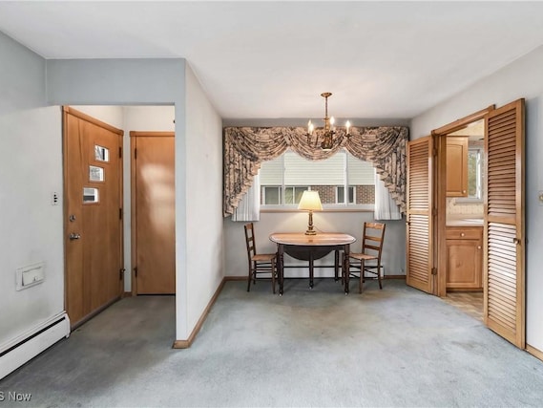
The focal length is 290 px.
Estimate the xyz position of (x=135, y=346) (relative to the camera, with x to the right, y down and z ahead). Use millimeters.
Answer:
(-1103, 1154, 2433)

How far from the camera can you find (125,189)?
3610 millimetres

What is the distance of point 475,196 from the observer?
4510mm

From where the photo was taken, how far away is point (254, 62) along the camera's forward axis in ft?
8.03

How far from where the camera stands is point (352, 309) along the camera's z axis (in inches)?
124

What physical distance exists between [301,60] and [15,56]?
2073mm

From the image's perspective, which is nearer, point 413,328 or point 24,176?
point 24,176

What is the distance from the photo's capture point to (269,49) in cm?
221

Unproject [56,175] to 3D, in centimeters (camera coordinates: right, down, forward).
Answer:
(-179, -24, 254)

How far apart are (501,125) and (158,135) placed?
3.50 meters

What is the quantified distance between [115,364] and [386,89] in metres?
3.41

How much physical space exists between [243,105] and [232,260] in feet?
7.11

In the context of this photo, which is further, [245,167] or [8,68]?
[245,167]

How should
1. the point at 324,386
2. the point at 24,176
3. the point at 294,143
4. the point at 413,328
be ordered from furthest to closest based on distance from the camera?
the point at 294,143 > the point at 413,328 > the point at 24,176 > the point at 324,386

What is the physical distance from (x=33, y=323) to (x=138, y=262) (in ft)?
4.56

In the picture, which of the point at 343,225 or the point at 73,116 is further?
the point at 343,225

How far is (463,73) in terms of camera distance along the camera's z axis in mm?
2609

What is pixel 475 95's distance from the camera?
2845 mm

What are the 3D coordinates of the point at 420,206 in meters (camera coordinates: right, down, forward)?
(1.94, 0.04, 3.76)

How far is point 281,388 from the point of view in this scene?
1.85 m

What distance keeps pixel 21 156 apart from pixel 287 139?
2.88 m

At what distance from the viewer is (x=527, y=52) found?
2202 mm

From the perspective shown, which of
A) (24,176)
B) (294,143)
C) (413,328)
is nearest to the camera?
(24,176)
